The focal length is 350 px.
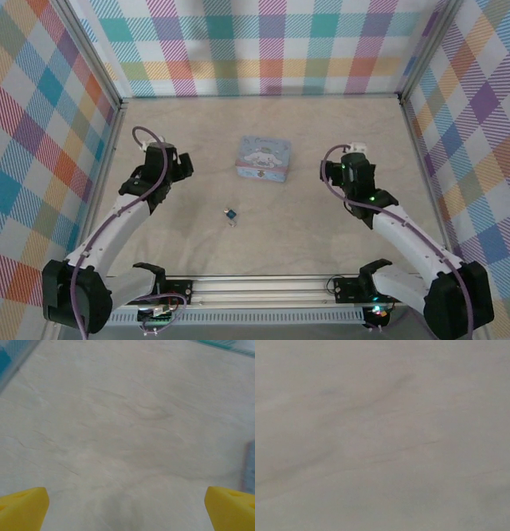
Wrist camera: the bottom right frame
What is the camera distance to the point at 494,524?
9.93 inches

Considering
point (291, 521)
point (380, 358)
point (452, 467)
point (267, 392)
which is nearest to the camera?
point (291, 521)

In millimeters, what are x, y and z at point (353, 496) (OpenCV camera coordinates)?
(-22, 45, 255)

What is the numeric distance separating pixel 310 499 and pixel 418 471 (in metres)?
0.084

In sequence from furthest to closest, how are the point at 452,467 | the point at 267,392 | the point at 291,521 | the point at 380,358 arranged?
1. the point at 380,358
2. the point at 267,392
3. the point at 452,467
4. the point at 291,521

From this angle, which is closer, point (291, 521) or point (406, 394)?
point (291, 521)

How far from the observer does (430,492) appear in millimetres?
260

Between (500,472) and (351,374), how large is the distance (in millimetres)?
149

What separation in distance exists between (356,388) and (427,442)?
79 millimetres

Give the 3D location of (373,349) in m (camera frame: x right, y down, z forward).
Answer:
(-0.009, -0.082, 0.325)

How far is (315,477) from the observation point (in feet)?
0.853

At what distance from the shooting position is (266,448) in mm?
269

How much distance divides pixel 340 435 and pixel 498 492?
0.418 ft

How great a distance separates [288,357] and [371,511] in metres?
0.164

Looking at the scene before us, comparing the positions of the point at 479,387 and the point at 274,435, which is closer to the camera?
the point at 274,435

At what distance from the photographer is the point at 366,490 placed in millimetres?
258

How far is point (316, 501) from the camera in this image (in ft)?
0.824

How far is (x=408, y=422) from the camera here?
0.944ft

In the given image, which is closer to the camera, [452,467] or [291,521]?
[291,521]

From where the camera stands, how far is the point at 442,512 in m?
0.254

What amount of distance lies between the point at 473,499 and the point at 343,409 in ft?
0.410

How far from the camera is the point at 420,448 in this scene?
278 millimetres

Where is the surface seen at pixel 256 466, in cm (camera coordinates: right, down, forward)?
(-9.8, 2.4, 26.1)
